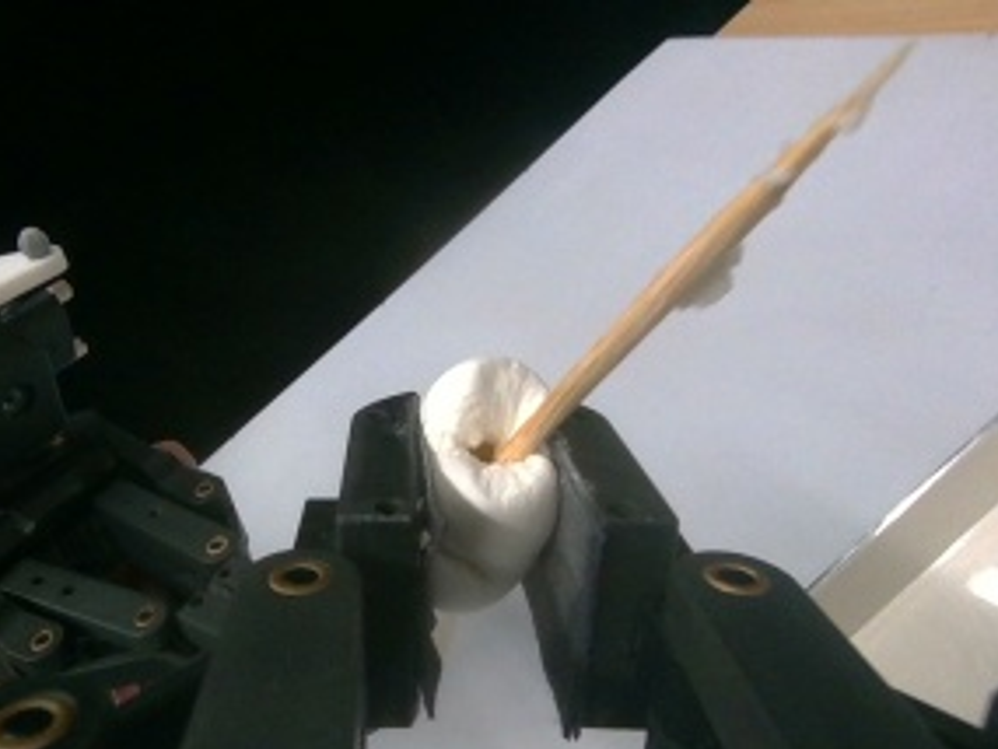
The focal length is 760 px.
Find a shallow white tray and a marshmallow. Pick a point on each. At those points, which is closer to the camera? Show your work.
Shallow white tray: pixel (985, 593), depth: about 19.3 cm
Marshmallow: pixel (495, 498), depth: about 9.0 cm
Depths: 9.0 < 19.3
Answer: marshmallow
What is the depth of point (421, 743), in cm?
26.5
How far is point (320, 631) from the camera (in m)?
0.063
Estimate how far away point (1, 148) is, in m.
0.809
